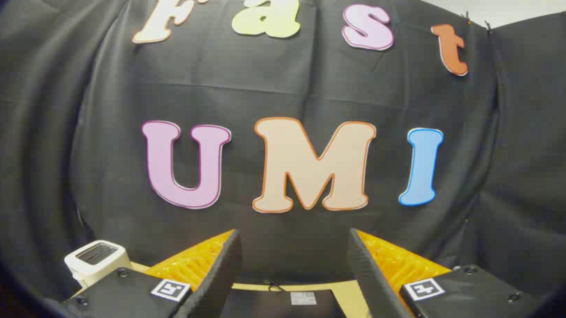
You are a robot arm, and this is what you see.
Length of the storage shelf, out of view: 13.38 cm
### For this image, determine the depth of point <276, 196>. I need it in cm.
Estimated at 65.0 centimeters.

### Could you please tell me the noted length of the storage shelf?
The noted length of the storage shelf is 13.38 cm.

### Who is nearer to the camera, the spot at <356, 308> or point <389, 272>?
Point <389, 272> is closer.

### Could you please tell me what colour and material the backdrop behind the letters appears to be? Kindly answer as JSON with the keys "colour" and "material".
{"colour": "black", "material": "fabric"}

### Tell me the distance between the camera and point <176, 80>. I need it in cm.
About 60.3 centimeters from the camera.

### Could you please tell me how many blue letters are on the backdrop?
There is one blue letter on the backdrop.

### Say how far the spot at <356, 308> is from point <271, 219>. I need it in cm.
Just about 42.9 centimeters.

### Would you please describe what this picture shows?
A gripper with black and orange-yellow fingers is in front of a dark cloth backdrop decorated with colourful letters, with a small white device at the lower left.

